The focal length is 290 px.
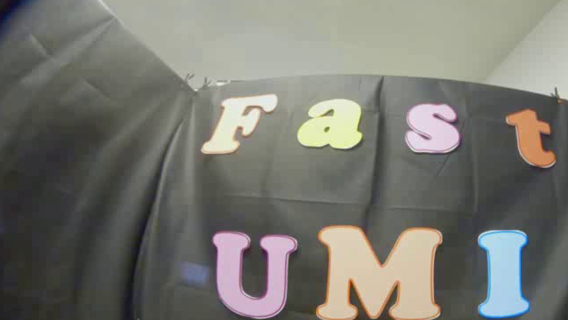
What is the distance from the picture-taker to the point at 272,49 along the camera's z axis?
243.7 centimetres

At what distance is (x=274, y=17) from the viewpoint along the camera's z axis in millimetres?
2126

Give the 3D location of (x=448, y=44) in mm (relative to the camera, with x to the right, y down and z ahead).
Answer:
(1182, -1165, 1930)

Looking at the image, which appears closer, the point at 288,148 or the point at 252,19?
the point at 288,148

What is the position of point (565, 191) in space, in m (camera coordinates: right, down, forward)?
(0.897, 0.060, 0.616)

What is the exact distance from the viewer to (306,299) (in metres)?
0.718

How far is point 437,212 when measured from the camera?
718 millimetres

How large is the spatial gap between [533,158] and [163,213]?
4.376 ft

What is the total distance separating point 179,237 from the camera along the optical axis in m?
0.969

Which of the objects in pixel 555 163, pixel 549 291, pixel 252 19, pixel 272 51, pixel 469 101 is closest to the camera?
pixel 549 291

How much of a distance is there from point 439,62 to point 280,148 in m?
1.938

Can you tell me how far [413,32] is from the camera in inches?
76.94

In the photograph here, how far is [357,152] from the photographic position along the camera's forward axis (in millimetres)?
891

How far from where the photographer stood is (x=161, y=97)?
123.0 centimetres

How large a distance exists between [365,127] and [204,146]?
1.996 feet

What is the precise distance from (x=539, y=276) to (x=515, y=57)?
2023 mm

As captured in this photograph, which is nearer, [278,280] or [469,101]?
[278,280]

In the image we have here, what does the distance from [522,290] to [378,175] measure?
0.589 metres

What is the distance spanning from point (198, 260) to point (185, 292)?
5.46 inches

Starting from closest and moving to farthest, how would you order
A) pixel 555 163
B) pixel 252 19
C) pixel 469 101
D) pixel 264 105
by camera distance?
pixel 555 163 → pixel 469 101 → pixel 264 105 → pixel 252 19

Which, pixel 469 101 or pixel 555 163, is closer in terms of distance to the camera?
pixel 555 163

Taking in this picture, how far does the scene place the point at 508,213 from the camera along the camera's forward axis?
25.55 inches

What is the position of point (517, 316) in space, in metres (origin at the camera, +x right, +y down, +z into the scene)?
(0.619, 0.478, 0.487)
